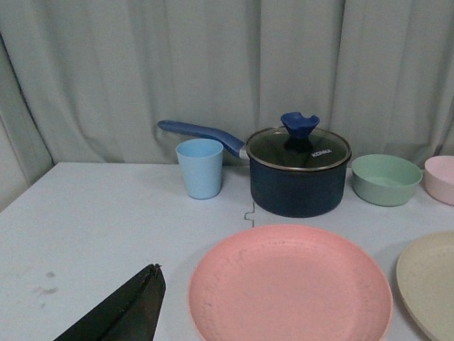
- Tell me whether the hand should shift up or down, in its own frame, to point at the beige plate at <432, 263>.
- down
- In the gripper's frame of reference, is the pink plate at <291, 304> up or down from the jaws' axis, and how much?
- down: 25.4 centimetres
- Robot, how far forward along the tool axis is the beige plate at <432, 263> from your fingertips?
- about 28.2 centimetres
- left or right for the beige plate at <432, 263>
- right
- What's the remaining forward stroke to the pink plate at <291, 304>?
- about 22.2 centimetres
